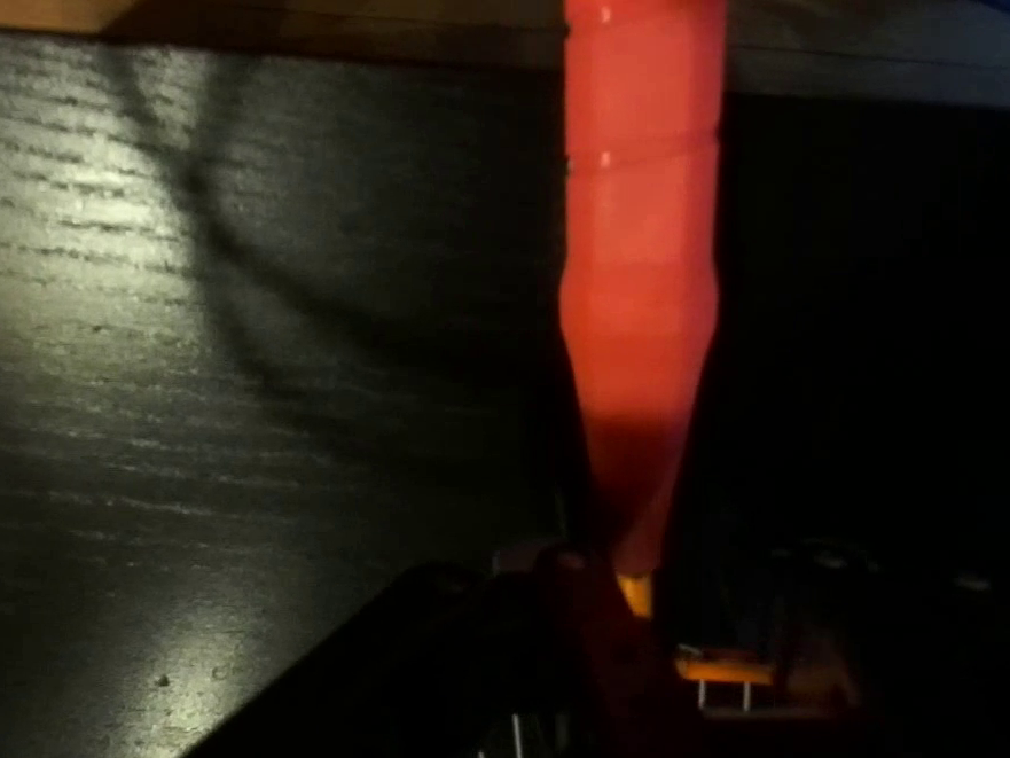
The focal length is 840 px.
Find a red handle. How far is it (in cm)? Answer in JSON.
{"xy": [644, 44], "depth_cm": 12.2}
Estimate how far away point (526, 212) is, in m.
0.157
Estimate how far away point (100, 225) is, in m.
0.157
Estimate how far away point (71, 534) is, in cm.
18.2
